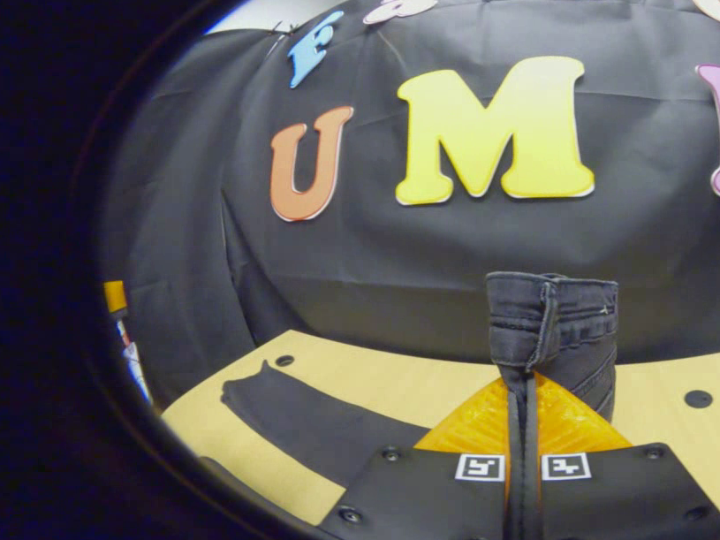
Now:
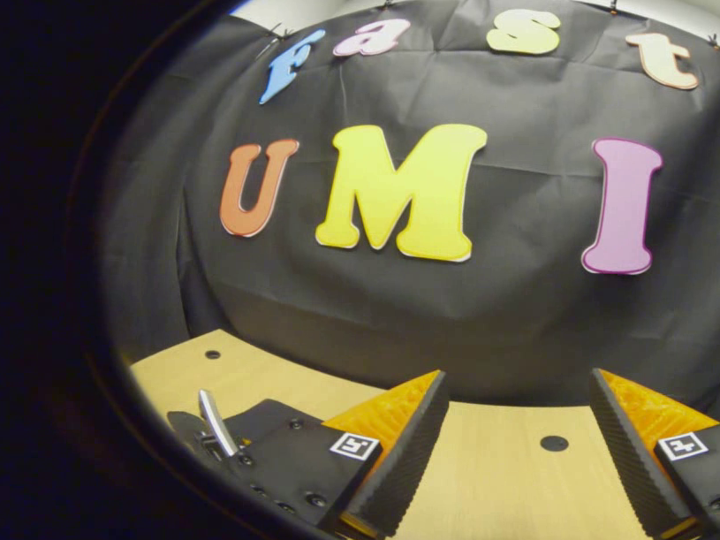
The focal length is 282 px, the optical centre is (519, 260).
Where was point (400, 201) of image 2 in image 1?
[499, 138]
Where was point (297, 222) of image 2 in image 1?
[369, 188]
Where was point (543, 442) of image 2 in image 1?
[687, 399]
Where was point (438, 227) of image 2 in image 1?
[551, 160]
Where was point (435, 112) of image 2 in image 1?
[514, 49]
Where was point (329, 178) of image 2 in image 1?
[402, 132]
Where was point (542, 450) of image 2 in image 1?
[689, 408]
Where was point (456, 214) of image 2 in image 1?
[570, 143]
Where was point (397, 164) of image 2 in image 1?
[485, 102]
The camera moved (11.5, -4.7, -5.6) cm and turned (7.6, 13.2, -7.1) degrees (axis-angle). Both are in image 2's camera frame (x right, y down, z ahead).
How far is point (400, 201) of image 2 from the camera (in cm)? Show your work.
In image 1: (499, 138)
Lens distortion: too large to triangulate
Estimated depth: about 47.5 cm
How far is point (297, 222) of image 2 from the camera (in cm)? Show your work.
In image 1: (369, 188)
Lens distortion: too large to triangulate
Estimated depth: about 46.4 cm
